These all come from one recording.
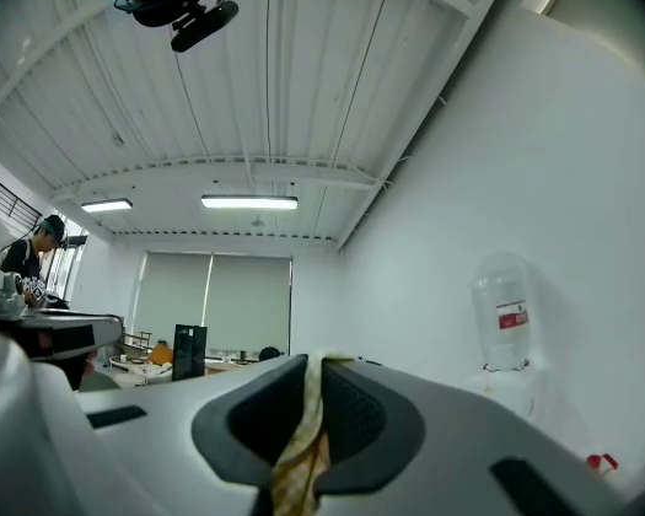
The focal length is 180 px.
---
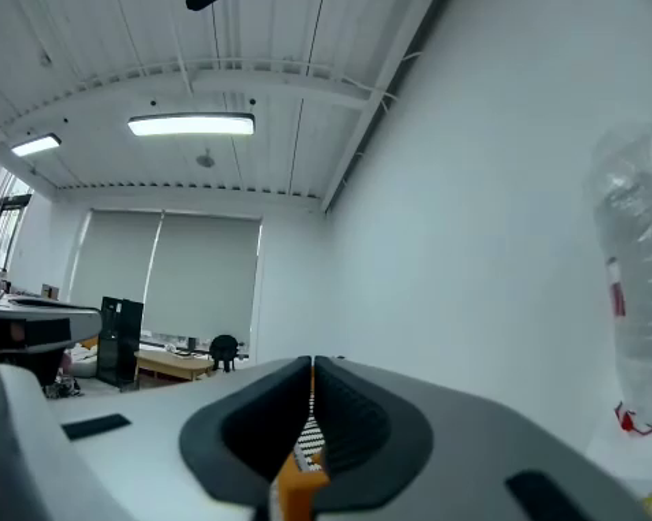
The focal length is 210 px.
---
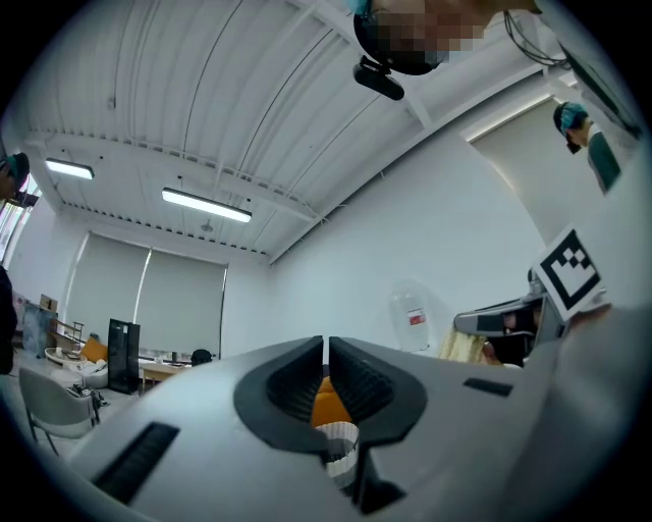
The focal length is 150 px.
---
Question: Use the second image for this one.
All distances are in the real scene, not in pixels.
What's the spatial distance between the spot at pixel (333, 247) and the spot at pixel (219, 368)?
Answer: Approx. 2.48m.

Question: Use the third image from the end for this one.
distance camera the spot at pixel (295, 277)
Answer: Approx. 3.88m.

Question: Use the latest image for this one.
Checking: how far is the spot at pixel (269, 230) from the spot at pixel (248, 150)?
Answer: Approx. 1.65m.

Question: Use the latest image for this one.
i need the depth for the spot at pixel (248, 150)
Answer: Approx. 1.49m.

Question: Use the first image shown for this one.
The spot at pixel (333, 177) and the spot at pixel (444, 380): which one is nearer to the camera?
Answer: The spot at pixel (444, 380).

